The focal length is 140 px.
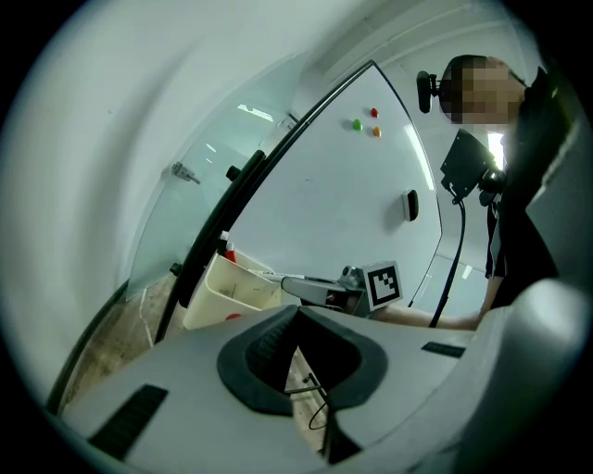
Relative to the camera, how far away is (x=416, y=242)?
1.799ft

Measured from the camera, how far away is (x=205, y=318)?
0.469ft

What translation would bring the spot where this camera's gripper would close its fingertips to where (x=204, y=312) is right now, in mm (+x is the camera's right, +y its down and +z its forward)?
(-123, 42, 32)

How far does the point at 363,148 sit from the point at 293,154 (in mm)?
199

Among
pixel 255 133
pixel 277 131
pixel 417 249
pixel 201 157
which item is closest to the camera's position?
pixel 417 249

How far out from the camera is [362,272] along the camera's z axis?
0.19m

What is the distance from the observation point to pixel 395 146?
0.35m

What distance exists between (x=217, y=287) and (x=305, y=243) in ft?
0.62

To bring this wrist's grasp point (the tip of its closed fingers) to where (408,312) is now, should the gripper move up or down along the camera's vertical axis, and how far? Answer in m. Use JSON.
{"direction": "down", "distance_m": 0.072}

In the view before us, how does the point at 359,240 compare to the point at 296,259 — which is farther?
the point at 359,240

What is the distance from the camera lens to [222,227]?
0.727 feet

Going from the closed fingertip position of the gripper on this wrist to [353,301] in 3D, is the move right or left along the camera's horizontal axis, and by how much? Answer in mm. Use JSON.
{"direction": "right", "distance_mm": 78}

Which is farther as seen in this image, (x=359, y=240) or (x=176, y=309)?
(x=359, y=240)

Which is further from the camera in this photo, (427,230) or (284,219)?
(427,230)

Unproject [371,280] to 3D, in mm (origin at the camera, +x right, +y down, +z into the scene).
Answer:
(107, 66, 183)

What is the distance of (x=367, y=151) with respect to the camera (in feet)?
1.02

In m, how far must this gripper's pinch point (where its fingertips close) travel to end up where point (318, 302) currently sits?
0.10

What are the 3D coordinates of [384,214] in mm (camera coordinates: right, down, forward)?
(269, -65, 390)

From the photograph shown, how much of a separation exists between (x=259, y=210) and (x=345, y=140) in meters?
0.25

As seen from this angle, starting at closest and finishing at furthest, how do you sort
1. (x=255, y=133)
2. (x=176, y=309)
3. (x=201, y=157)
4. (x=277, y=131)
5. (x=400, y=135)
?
(x=176, y=309) → (x=400, y=135) → (x=201, y=157) → (x=255, y=133) → (x=277, y=131)

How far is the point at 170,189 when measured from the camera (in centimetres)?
64.7

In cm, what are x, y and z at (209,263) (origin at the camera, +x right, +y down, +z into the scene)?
(-12.6, 4.1, 18.2)

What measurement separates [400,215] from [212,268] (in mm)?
567

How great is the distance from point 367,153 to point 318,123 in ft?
0.51

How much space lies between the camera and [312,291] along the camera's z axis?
7.99 inches

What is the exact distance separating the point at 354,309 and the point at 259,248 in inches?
7.73

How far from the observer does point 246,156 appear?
4.064 ft
